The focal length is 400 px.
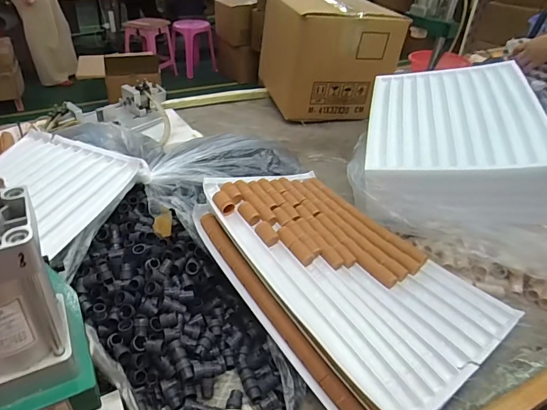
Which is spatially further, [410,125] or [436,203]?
[410,125]

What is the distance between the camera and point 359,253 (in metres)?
0.68

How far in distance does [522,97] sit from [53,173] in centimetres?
93.5

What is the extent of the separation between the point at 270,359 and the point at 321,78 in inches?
34.51

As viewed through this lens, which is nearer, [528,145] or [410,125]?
[528,145]

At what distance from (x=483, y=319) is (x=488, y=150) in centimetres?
30.5

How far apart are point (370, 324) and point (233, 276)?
204mm

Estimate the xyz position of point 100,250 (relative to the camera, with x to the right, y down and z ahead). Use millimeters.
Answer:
(-286, 74, 633)

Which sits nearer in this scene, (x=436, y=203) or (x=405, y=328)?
(x=405, y=328)

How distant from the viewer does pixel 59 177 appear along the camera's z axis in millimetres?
665

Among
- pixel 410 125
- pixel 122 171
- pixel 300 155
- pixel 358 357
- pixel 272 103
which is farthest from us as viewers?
pixel 272 103

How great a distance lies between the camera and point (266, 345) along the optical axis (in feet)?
1.87

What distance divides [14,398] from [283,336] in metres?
0.34

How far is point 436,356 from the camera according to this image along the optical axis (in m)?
0.57

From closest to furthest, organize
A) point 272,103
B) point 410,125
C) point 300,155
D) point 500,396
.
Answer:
point 500,396, point 410,125, point 300,155, point 272,103

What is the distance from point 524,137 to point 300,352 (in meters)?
0.56

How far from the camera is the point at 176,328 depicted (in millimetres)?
567

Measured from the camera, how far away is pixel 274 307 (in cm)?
57.7

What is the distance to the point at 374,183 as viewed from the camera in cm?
79.4

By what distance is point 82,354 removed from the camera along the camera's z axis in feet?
1.08

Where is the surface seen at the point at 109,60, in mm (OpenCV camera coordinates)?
(-1122, -987, 2598)

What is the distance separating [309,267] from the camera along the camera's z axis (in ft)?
2.03

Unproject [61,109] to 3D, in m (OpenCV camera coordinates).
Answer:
(-0.555, -0.248, 0.984)
